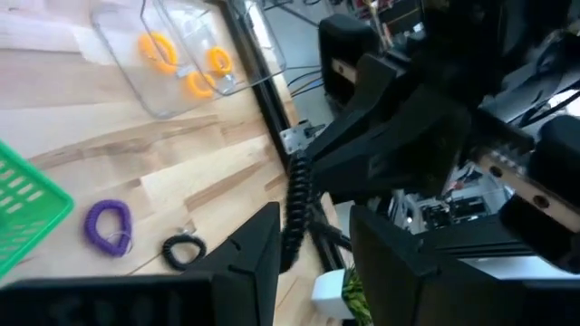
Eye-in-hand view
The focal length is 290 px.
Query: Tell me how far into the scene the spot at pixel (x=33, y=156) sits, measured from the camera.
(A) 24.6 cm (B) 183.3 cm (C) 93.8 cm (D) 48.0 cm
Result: (A) 24.6 cm
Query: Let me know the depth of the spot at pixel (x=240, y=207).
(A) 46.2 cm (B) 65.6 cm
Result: (A) 46.2 cm
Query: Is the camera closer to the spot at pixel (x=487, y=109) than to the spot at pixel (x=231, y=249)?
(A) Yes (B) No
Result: (B) No
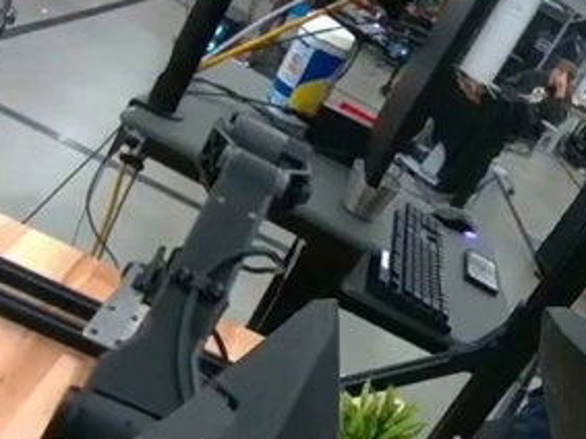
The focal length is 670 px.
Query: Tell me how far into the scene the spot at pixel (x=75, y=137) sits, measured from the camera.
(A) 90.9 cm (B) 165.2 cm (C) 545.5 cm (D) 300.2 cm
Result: (D) 300.2 cm
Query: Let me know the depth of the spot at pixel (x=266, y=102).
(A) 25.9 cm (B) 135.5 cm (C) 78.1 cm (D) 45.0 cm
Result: (B) 135.5 cm
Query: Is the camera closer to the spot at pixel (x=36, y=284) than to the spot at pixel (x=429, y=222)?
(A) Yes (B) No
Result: (A) Yes
